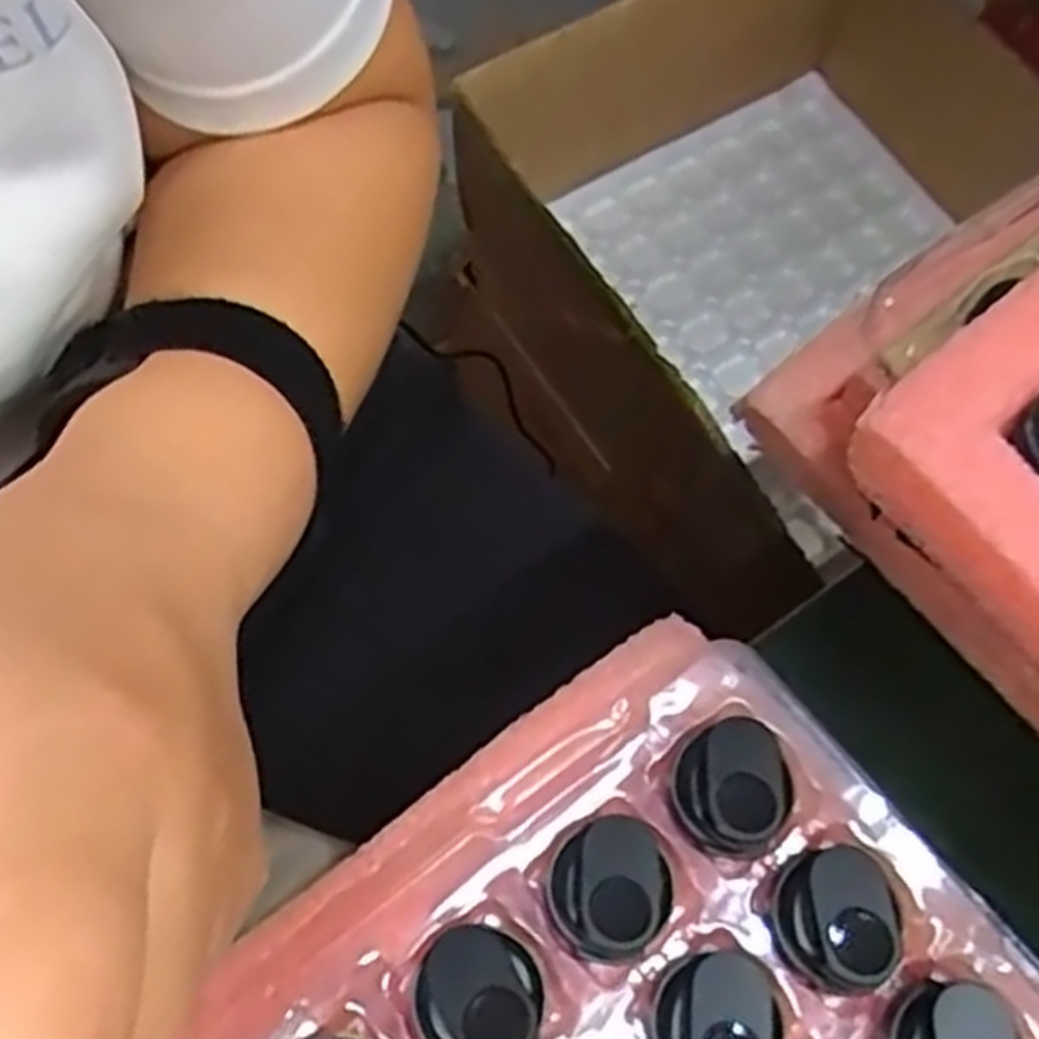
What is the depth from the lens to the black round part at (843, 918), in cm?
23.9
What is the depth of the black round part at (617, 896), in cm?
23.7
